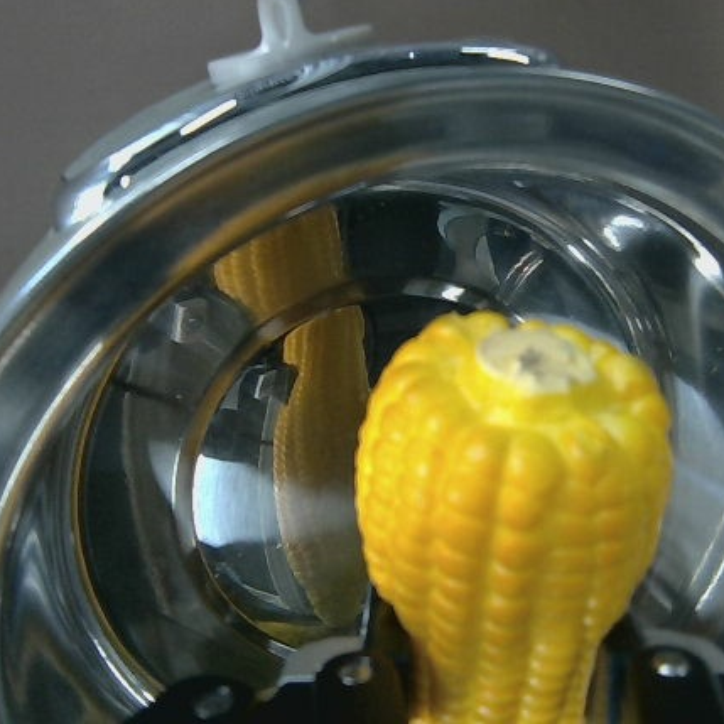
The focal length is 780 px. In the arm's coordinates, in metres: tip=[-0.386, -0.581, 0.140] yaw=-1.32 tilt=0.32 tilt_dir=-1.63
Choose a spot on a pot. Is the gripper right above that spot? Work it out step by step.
Pot: at (90, 542)
Where the gripper would land: (486, 601)
Gap right in the image ≈ -0.084 m
Gap up in the image ≈ -0.016 m, ignoring height (the point only appears above the landing spot because of the viewpoint)
Image right, in the arm's axes = (cos(yaw), sin(yaw)) = (cos(-1.32), sin(-1.32)) = (0.248, -0.969)
Image up, in the arm's axes = (-sin(yaw), cos(yaw)) = (0.969, 0.248)
Move = gap right · image right + gap up · image up = -0.084 · (0.248, -0.969) + (-0.016) · (0.969, 0.248) = (-0.036, 0.077) m
Goal = tip + move = (-0.386, -0.581) + (-0.036, 0.077) = (-0.422, -0.504) m
Distance to move = √((-0.036)² + 0.077²) = 0.085 m
Lined up (within 0.02 m)? 0.085 ≥ 0.02, so no
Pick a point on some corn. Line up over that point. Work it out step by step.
Corn: at (513, 475)
Where the gripper would land: (486, 601)
Gap right in the image ≈ -0.011 m, ignoring height (the point only appears right of the landing spot because of the viewpoint)
Gap up in the image ≈ 0.044 m
Image right, in the arm's axes = (cos(yaw), sin(yaw)) = (cos(-1.32), sin(-1.32)) = (0.248, -0.969)
Image up, in the arm's axes = (-sin(yaw), cos(yaw)) = (0.969, 0.248)
Move = gap right · image right + gap up · image up = -0.011 · (0.248, -0.969) + 0.044 · (0.969, 0.248) = (0.040, 0.022) m
Goal = tip + move = (-0.386, -0.581) + (0.040, 0.022) = (-0.346, -0.559) m
Distance to move = √(0.040² + 0.022²) = 0.046 m
Lined up to begin with (within 0.02 m)? 0.046 ≥ 0.02, so no
